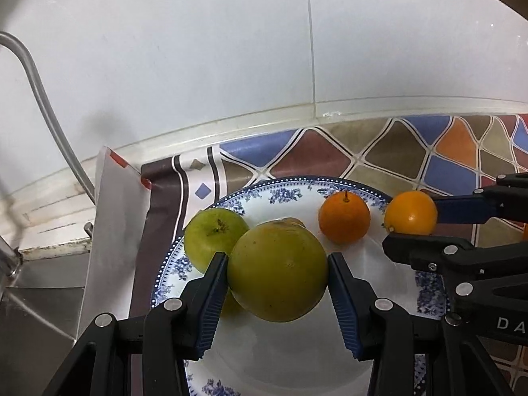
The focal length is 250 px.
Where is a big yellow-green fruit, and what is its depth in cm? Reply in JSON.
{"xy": [277, 269], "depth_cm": 9.3}
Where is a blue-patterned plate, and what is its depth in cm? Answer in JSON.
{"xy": [277, 383], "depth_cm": 11.5}
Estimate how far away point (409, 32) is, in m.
0.208
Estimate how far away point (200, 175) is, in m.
0.252
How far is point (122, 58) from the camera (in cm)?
17.6
